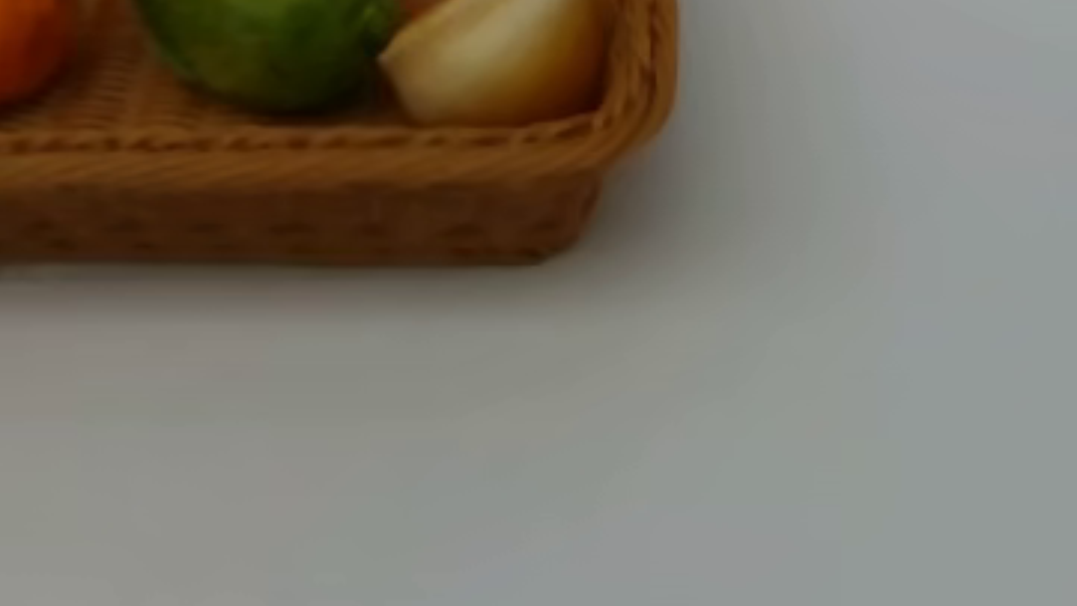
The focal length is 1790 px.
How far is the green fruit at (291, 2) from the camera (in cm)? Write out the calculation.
True size ≈ 7.7 cm
Edge pixels: (138, 2), (395, 2)
Size in the image = 395 - 138 = 257 px
Distance from the camera = focal length * true size / size in the image = 1790 * 7.7 / 257 = 53.6 cm
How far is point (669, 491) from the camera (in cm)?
48.6
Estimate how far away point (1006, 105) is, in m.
0.61
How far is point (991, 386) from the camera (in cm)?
51.4
